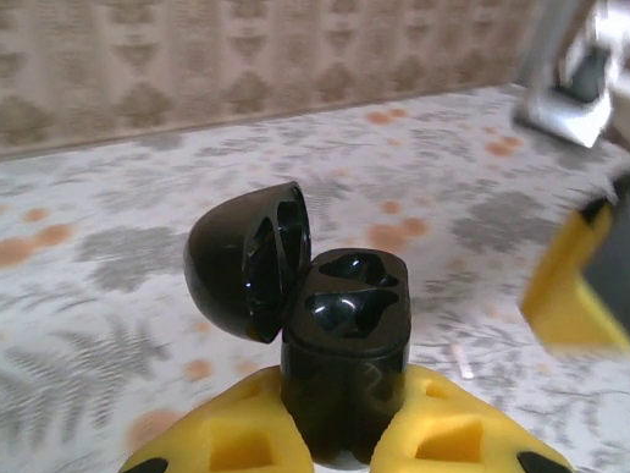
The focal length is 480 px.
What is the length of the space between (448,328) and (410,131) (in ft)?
1.163

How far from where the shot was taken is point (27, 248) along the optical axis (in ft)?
1.486

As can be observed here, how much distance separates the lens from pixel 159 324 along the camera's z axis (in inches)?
15.97

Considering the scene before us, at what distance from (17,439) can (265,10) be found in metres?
0.532

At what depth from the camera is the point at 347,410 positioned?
0.071 m

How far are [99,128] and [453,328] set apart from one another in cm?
49.5

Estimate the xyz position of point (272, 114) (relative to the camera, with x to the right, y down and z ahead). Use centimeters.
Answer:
(-6.3, -18.5, 71.9)

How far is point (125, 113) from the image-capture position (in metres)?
0.616

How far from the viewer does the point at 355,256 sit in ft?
0.338

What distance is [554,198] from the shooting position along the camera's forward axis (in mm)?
604

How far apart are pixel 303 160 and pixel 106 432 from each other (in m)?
0.380

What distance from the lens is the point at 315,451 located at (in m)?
0.076

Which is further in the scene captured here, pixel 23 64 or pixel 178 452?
pixel 23 64

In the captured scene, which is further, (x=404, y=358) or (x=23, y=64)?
(x=23, y=64)

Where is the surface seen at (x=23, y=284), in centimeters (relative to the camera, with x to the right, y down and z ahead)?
(-25.4, 4.1, 42.3)

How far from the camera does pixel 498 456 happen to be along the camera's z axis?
61 mm

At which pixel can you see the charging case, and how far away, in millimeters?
[343, 319], 86 millimeters

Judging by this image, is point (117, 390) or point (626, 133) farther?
point (117, 390)
